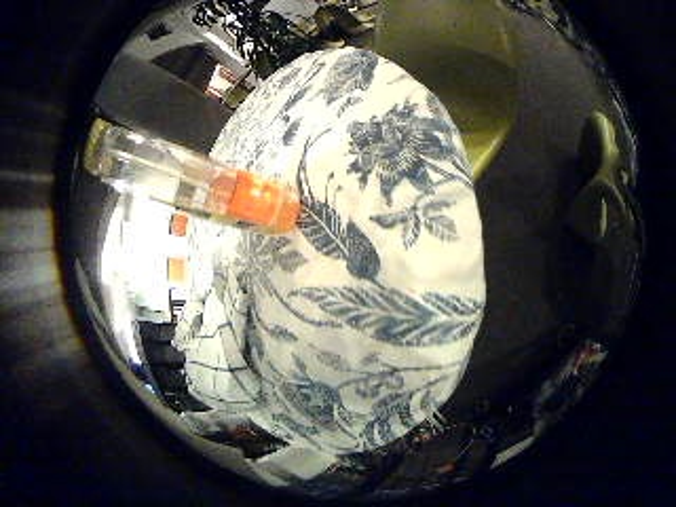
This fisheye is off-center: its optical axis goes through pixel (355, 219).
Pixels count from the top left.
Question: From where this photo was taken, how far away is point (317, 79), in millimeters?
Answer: 178 mm

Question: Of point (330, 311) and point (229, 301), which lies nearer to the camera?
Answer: Point (330, 311)

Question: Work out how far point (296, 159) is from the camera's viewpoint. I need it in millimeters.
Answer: 146 mm

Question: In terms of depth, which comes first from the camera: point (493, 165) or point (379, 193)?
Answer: Point (379, 193)

